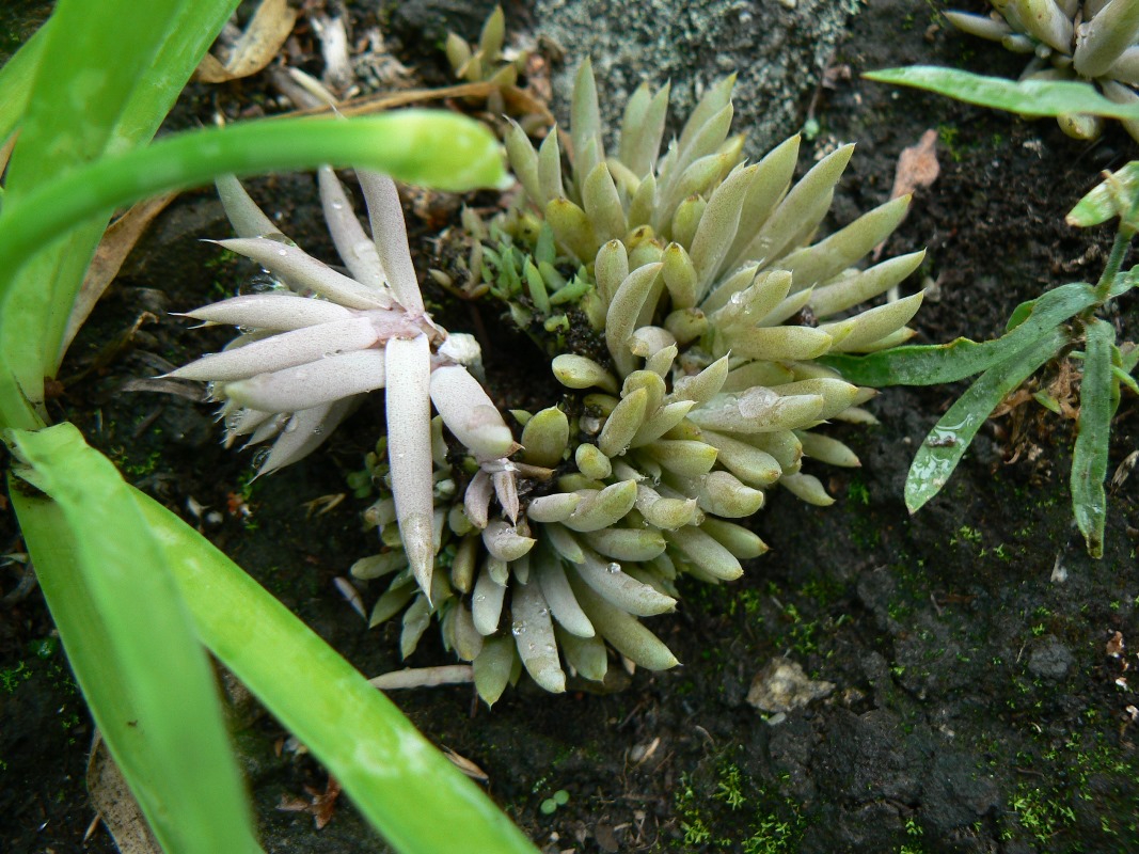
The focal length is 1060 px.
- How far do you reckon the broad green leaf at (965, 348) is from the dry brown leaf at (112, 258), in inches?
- 6 inches
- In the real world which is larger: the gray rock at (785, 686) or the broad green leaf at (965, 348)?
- the broad green leaf
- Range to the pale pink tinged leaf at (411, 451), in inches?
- 6 inches
